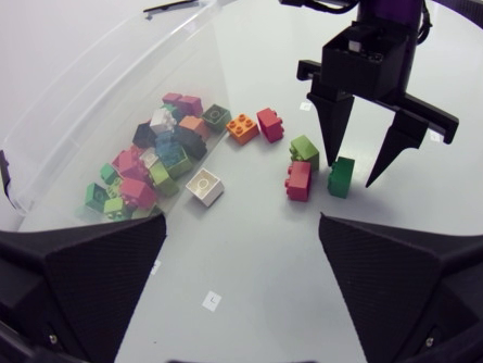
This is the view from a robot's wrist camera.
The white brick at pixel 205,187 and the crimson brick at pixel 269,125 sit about 10.7 cm from each other.
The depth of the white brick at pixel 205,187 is 27.9 cm.
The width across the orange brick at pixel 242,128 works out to 3.7 cm.
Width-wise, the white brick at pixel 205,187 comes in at 3.9 cm.
